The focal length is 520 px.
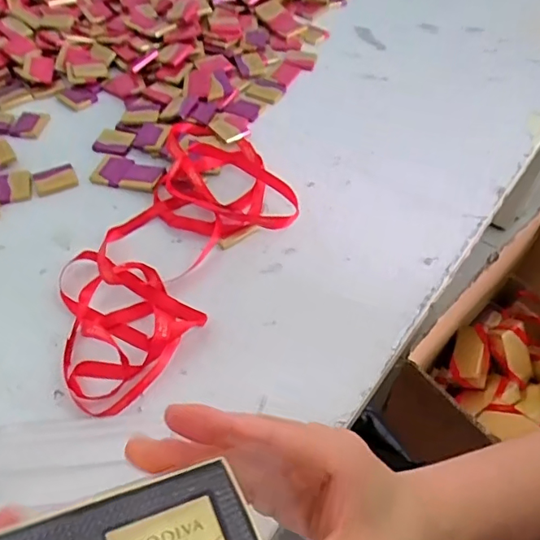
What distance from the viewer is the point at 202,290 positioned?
44.0cm

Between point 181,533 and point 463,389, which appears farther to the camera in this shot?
point 463,389

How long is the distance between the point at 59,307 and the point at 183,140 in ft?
0.73

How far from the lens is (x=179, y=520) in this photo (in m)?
0.19

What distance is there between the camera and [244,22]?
27.63 inches

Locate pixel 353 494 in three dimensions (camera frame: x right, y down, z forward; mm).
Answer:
(35, 94, 218)

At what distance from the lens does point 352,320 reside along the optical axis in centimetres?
42.6

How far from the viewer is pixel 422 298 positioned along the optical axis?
17.27 inches

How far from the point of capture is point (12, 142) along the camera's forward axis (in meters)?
0.56

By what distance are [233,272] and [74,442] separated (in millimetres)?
182

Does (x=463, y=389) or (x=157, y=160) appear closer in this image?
(x=157, y=160)

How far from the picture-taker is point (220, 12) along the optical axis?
713mm

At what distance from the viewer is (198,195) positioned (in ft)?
1.65

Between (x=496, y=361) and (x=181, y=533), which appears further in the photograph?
(x=496, y=361)

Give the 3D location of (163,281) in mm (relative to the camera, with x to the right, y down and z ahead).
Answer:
(-91, 10, 444)

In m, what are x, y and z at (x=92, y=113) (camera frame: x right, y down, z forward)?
(-0.205, -0.180, 0.602)

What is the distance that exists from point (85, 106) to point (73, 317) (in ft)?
0.98

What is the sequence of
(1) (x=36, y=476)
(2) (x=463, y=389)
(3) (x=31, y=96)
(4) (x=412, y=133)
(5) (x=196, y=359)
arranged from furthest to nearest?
(2) (x=463, y=389) > (4) (x=412, y=133) > (3) (x=31, y=96) > (5) (x=196, y=359) > (1) (x=36, y=476)

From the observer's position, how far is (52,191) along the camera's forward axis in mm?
524

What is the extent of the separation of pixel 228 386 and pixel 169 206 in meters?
0.20

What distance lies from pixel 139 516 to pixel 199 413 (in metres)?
0.04

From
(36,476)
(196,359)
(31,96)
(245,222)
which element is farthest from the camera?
(31,96)
